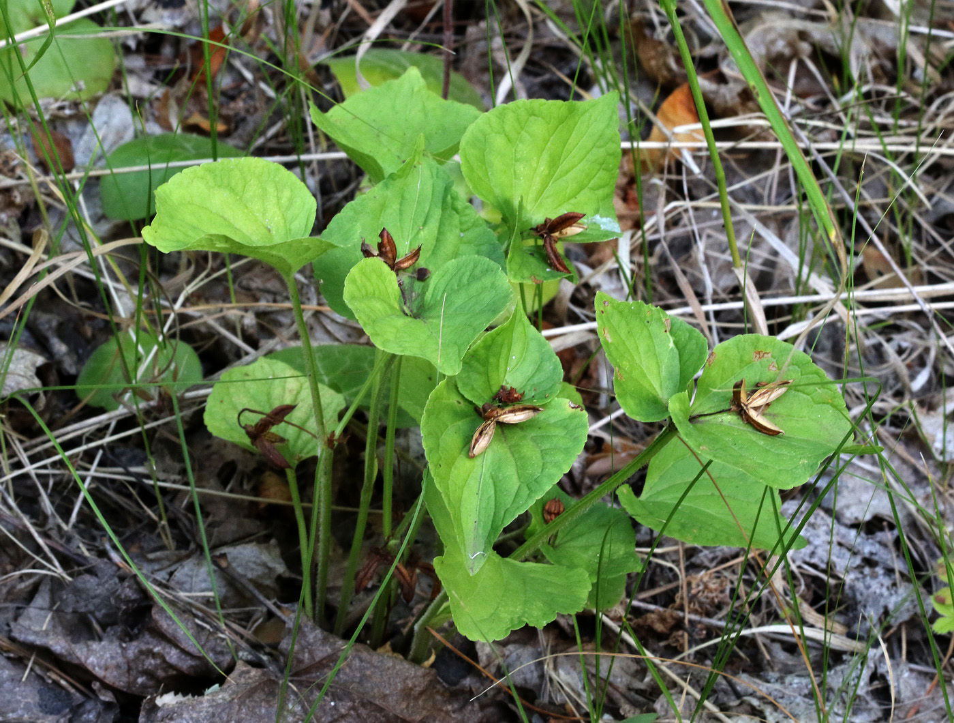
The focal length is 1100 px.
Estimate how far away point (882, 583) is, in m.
0.451
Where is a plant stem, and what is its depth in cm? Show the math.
Location: (319, 470)
Endpoints: (291, 275), (319, 622)
Apparent span = √((319 − 291)² + (622 − 275)²) = 348 px
Physical span ≈ 11.3 cm
Depth = focal length × physical span / apparent span = 1100 × 11.3 / 348 = 35.7 cm
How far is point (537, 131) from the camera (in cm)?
34.7
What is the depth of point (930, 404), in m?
0.511
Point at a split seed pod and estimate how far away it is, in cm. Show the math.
Location: (500, 419)
Endpoints: (467, 453), (533, 404)
Apparent span = √((533 − 467)² + (453 − 404)²) = 82 px
Physical span ≈ 2.2 cm
Depth = focal length × physical span / apparent span = 1100 × 2.2 / 82 = 29.5 cm
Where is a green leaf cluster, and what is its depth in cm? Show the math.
Location: (505, 357)
Endpoints: (219, 161), (796, 543)
Apparent span = √((796 − 219)² + (543 − 161)²) = 692 px
Physical span ≈ 20.5 cm
Depth = focal length × physical span / apparent span = 1100 × 20.5 / 692 = 32.6 cm
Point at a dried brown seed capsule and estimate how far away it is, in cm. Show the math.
Location: (758, 404)
Endpoints: (743, 379), (771, 436)
Apparent span = √((771 − 743)² + (436 − 379)²) = 64 px
Physical span ≈ 1.7 cm
Depth = focal length × physical span / apparent span = 1100 × 1.7 / 64 = 29.2 cm
